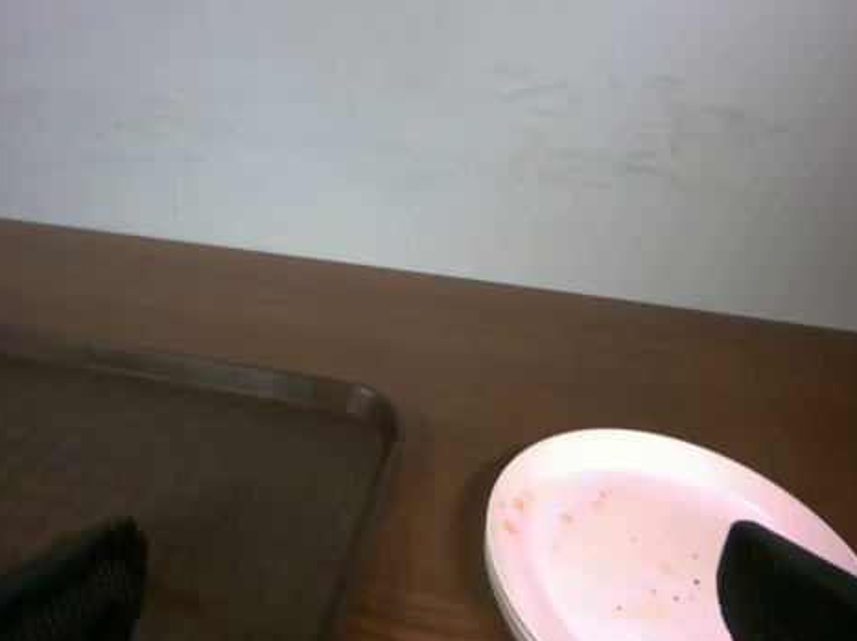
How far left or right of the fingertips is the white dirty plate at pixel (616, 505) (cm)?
10.6 cm to the right.
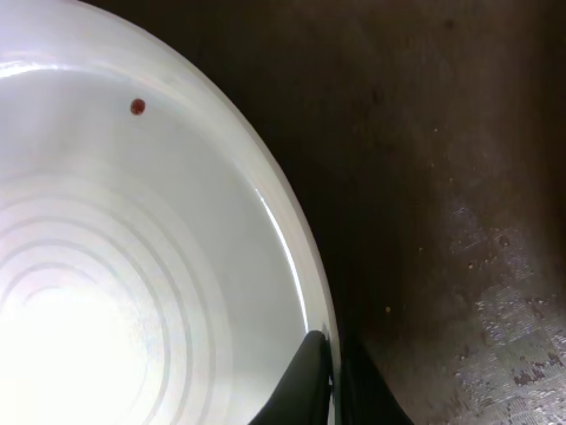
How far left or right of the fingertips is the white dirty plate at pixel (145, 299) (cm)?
5.6 cm to the left.
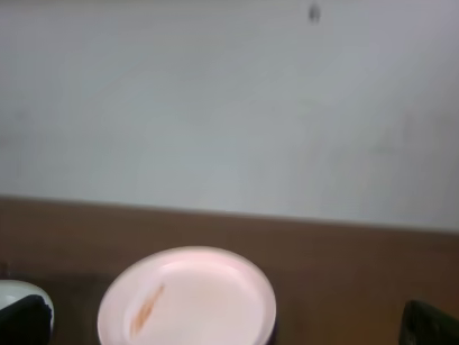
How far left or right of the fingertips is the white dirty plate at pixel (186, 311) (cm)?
4.3 cm to the left.
